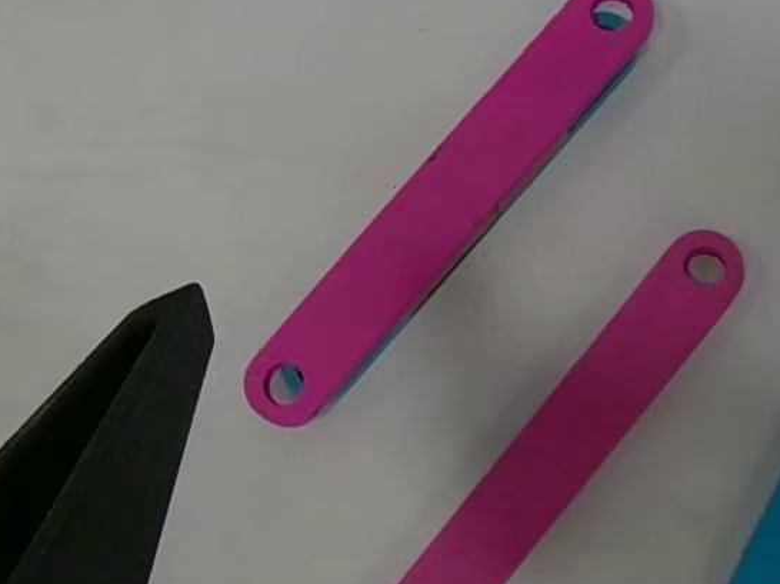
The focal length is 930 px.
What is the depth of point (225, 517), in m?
0.218
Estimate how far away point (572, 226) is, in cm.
21.7
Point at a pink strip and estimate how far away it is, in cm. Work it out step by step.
Pixel: (649, 339)
Opposite edges: (511, 444), (574, 495)
Size in pixels = √((574 - 511)² + (495 - 444)²) = 81 px
Real size ≈ 1.7 cm
Distance from the camera = focal length × real size / size in pixels = 930 × 1.7 / 81 = 19.5 cm
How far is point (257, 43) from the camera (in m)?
0.236
